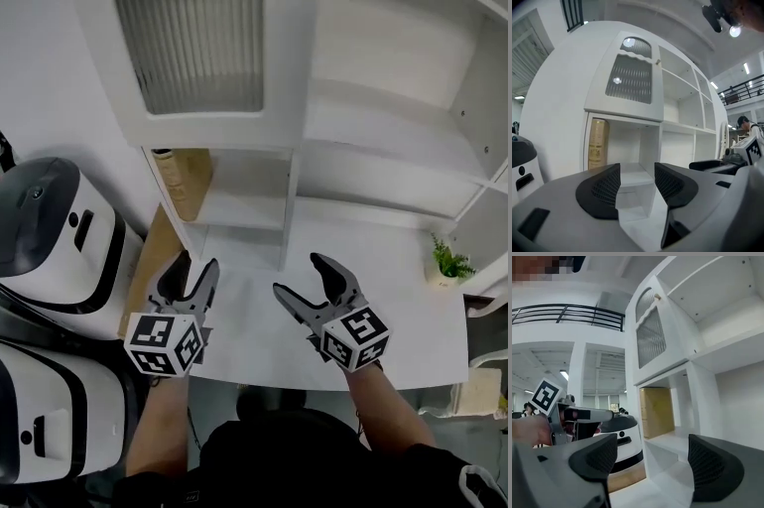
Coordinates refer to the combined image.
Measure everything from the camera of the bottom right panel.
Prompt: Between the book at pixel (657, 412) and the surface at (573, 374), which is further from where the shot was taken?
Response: The surface at (573, 374).

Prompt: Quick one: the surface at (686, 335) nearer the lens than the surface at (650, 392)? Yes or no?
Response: Yes.

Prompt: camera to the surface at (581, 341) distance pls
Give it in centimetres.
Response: 155.1 centimetres.

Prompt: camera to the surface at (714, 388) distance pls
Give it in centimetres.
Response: 26.9 centimetres.

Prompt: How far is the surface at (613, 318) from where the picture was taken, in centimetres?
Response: 229.7 centimetres.

